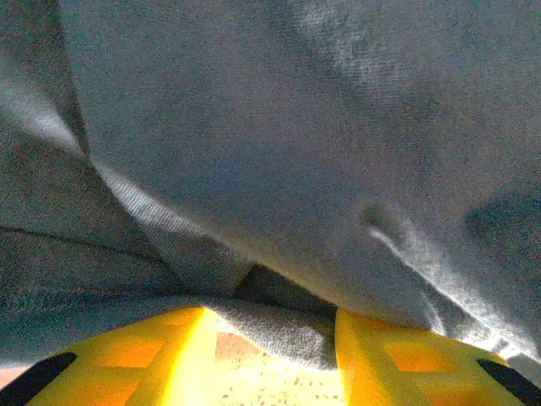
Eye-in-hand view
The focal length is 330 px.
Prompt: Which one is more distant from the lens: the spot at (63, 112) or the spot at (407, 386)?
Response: the spot at (63, 112)

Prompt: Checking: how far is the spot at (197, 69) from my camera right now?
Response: ~3 inches

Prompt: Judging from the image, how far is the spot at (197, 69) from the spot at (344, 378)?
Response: ~3 inches

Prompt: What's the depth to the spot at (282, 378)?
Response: ~5 inches

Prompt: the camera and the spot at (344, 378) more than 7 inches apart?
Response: no

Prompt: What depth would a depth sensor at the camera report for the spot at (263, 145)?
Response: ~3 inches

